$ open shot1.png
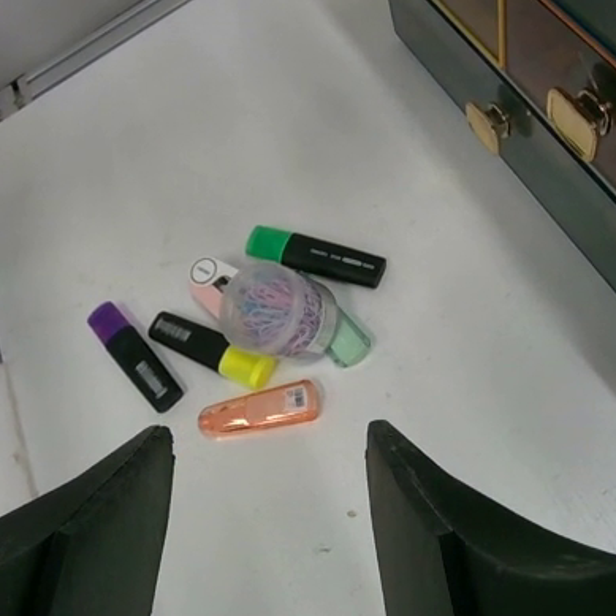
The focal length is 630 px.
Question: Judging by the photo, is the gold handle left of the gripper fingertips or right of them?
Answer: right

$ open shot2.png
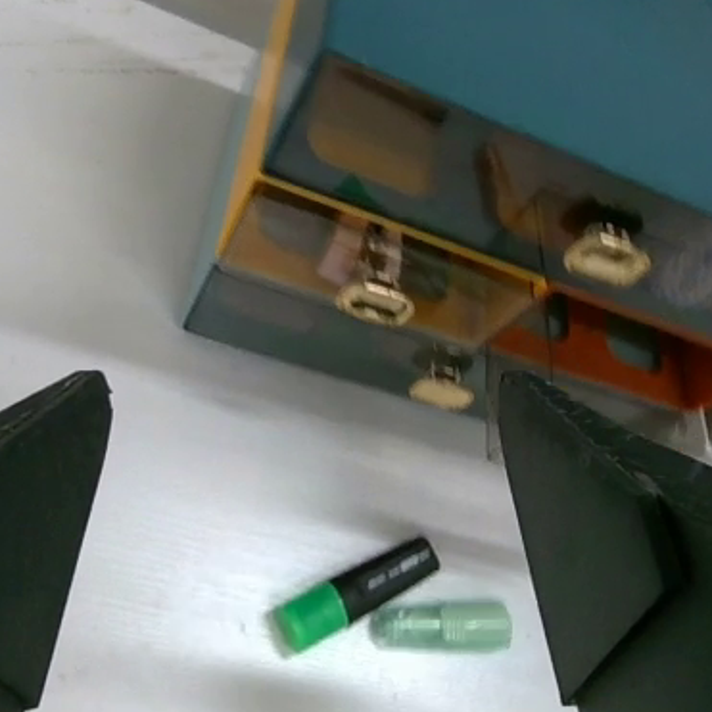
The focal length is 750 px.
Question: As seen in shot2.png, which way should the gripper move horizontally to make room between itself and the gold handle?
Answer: left

